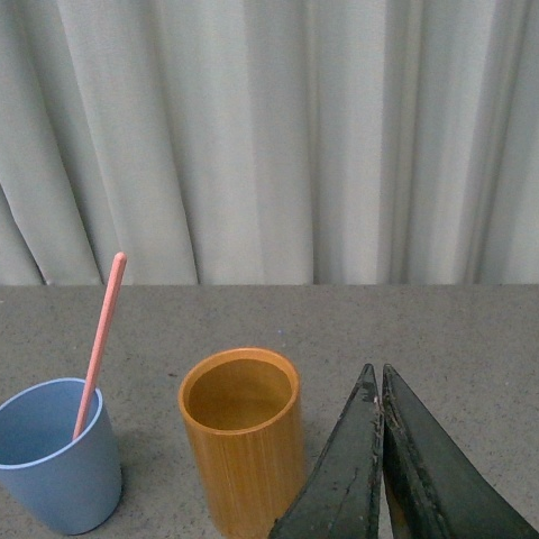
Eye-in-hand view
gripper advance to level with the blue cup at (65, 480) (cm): 12
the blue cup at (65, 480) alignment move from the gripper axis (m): left by 0.19 and down by 0.20
